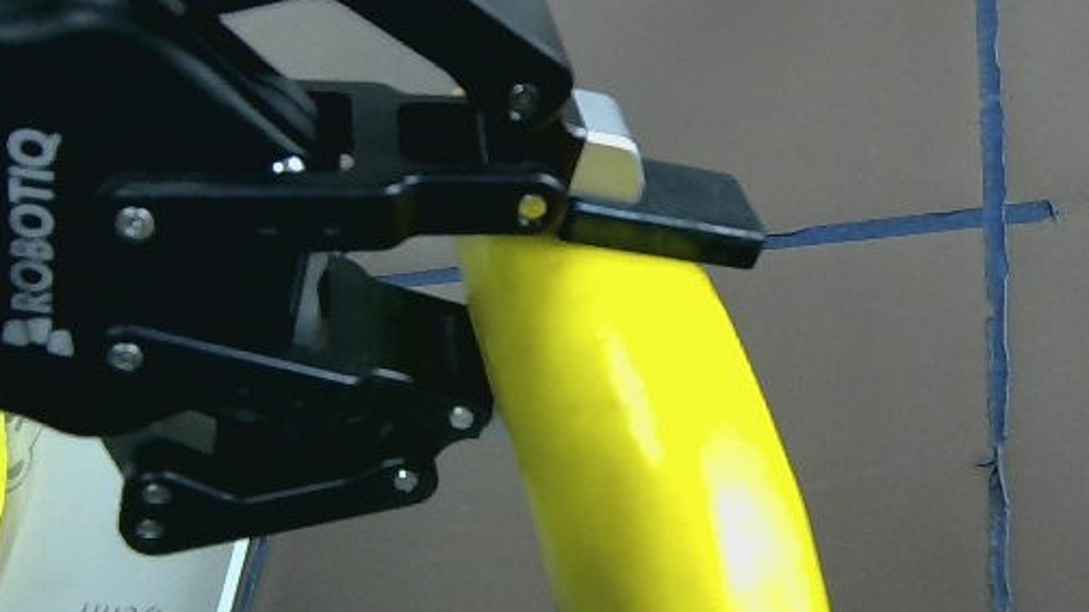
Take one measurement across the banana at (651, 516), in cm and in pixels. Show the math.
Physical size ~ 4.3 cm
Endpoints: (543, 544), (792, 481)
Size in the image = sqrt((792 - 543)**2 + (544 - 481)**2) = 257 px
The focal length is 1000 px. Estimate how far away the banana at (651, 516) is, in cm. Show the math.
Distance from the camera = focal length * physical size / size in the image = 1000 * 4.3 / 257 = 16.7 cm
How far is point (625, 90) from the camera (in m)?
0.588
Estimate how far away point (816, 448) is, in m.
0.435
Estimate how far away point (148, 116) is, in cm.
15.5
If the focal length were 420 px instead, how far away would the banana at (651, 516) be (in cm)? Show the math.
Distance from the camera = focal length * physical size / size in the image = 420 * 4.3 / 257 = 7.0 cm
